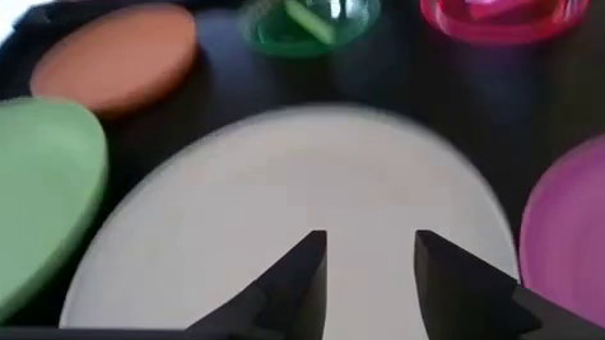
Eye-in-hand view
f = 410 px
- To center the gripper on the large green plate at pixel <12, 159>, go left or right?
- left
- gripper pushed 0.6 meters where it points... still short of the large green plate at pixel <12, 159>?
- nope
- sideways move needed to align with the white plate at pixel <336, 170>? (in meters)
- 0.007 meters left
- If the hand keeps moving straight where it points, how far until the fingertips are level with the white plate at pixel <336, 170>? (in meters)
- about 0.197 meters
